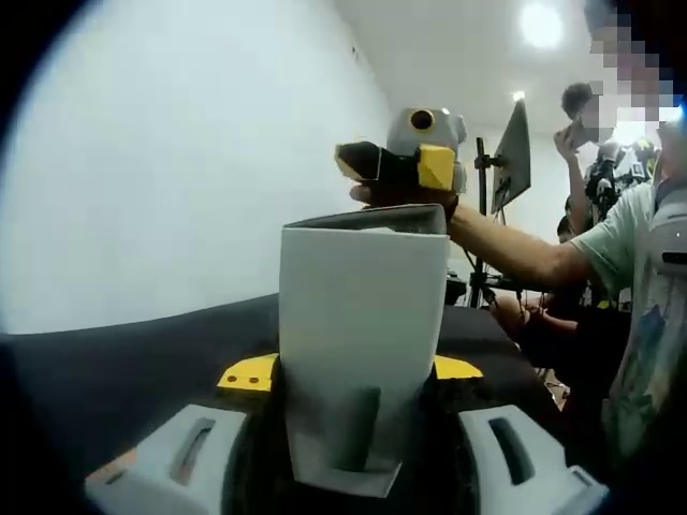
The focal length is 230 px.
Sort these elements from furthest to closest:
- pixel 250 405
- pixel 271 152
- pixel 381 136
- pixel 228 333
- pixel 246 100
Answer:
pixel 381 136
pixel 271 152
pixel 246 100
pixel 228 333
pixel 250 405

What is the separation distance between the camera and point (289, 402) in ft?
0.297

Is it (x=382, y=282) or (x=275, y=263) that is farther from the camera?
(x=275, y=263)

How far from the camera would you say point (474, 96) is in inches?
61.39

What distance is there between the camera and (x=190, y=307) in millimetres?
433

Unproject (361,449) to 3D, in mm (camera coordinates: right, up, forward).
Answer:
(7, -93, 82)

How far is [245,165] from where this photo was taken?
0.560 metres

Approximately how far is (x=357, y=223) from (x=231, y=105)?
626mm

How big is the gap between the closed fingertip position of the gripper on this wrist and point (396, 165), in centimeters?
17.0

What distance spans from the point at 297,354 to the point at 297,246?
0.047m

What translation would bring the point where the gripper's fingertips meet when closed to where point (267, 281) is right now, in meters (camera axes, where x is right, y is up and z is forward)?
(-0.252, -0.027, 0.572)

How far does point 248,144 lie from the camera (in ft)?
1.821

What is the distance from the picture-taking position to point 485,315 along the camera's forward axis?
0.569 m

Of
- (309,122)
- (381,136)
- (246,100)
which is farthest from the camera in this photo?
(381,136)

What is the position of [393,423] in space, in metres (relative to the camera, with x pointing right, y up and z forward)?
(0.020, -0.074, 0.081)

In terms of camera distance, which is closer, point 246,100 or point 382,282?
point 382,282

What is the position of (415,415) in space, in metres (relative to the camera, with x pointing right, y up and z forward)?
(0.030, -0.070, 0.080)

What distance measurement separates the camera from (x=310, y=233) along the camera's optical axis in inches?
3.58

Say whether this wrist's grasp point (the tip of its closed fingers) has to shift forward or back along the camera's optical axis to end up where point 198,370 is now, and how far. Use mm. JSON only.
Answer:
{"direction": "forward", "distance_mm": 100}

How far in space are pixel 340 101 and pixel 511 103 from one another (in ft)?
6.145

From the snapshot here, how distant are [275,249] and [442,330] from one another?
0.553 meters

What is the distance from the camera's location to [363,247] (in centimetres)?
8.6

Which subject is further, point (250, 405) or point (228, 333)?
point (228, 333)

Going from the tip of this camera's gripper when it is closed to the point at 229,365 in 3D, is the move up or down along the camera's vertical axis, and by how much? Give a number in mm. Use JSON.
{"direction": "down", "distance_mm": 98}

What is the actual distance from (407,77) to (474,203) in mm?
1449

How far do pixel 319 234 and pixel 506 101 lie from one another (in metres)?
2.611

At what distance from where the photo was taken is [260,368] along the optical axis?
0.091 m
